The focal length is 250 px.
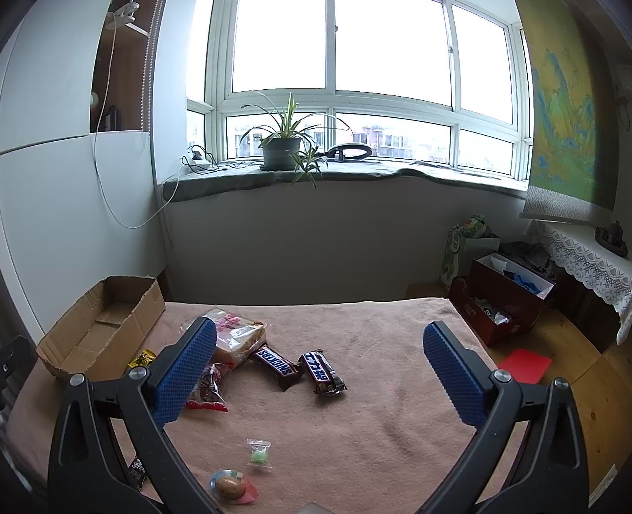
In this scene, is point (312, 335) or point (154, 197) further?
point (154, 197)

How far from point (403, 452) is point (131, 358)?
1.313 ft

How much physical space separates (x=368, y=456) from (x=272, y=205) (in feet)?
2.441

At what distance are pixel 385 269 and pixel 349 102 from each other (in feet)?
3.534

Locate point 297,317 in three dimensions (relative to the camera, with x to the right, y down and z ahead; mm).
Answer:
(-33, 105, 427)

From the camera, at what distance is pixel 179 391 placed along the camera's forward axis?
7.1cm

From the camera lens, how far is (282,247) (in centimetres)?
86.8

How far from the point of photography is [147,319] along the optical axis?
352 millimetres

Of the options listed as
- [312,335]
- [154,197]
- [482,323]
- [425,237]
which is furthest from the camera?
[425,237]

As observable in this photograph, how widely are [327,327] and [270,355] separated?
118 mm

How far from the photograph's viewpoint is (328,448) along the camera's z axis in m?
0.212

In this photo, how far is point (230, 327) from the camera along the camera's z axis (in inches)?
13.44

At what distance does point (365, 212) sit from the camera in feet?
2.745

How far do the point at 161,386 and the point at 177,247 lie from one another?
36.50 inches

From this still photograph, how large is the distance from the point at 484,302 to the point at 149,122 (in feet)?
4.359

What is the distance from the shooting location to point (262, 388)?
0.954 ft

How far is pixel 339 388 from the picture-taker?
28.6cm

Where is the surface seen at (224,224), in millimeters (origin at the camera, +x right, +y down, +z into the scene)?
(-319, -112, 823)

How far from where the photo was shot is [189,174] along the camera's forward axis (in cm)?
85.5

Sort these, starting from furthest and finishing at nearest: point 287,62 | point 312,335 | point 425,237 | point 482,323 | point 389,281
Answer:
point 287,62
point 389,281
point 425,237
point 482,323
point 312,335

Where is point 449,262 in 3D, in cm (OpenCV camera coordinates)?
(53.1, 2.3, 89.8)

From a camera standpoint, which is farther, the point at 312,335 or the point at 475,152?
the point at 475,152
